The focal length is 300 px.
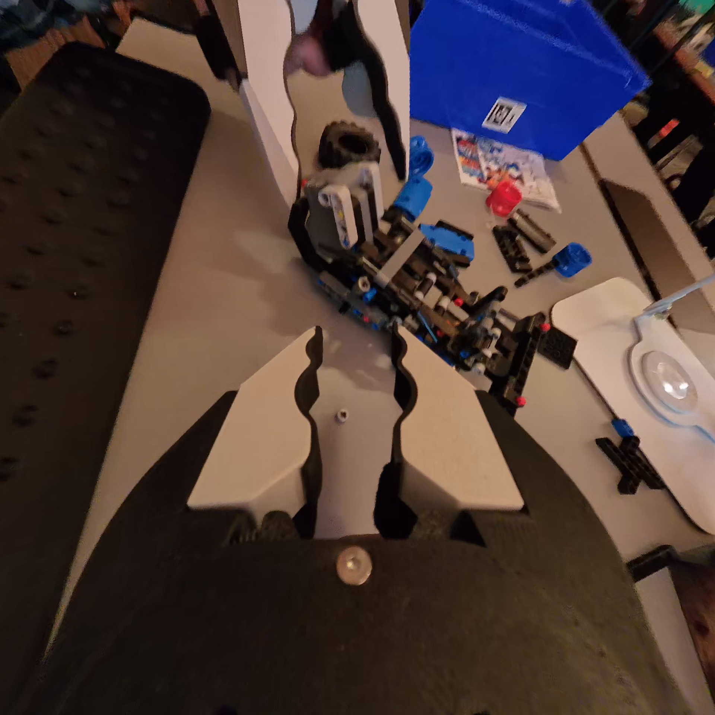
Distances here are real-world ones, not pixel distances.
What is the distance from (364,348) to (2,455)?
0.18 metres

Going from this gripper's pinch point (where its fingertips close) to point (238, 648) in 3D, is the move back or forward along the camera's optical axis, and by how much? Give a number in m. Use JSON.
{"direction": "back", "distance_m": 0.112}

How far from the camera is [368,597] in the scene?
0.05 metres

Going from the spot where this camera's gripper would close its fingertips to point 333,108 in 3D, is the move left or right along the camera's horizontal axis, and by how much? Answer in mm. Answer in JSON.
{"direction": "left", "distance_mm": 26}

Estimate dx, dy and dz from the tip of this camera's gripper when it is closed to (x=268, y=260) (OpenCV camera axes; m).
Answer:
(-0.066, -0.056, 0.069)

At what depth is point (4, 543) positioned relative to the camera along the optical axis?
0.11 meters

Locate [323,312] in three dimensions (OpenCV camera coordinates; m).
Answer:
(-0.025, -0.033, 0.218)

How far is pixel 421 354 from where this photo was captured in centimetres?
11.0

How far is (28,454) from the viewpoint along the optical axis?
12.6cm

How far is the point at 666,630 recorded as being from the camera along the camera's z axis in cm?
19.9

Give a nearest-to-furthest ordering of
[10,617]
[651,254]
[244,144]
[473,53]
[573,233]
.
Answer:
1. [10,617]
2. [244,144]
3. [473,53]
4. [573,233]
5. [651,254]

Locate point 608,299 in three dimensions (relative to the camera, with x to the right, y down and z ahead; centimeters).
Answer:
(27.0, -6.3, 32.3)

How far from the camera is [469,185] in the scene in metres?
0.34

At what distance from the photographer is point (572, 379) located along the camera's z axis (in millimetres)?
266

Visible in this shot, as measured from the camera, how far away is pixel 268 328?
0.659 ft

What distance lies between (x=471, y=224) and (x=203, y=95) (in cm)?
26.6

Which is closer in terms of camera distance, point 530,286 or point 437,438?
point 437,438

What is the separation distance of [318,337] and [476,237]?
0.837ft

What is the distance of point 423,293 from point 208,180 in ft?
0.63

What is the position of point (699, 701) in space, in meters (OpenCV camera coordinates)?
(0.212, 0.213, 0.186)

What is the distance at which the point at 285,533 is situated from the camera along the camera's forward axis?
5.7cm

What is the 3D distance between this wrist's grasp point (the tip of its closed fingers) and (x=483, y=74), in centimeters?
35.4

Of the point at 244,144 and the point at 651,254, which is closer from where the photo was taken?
the point at 244,144

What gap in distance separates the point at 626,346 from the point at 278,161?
13.93 inches

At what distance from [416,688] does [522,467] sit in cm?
4.7

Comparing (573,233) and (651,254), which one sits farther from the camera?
(651,254)

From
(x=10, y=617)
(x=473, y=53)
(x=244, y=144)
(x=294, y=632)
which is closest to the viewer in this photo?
(x=294, y=632)
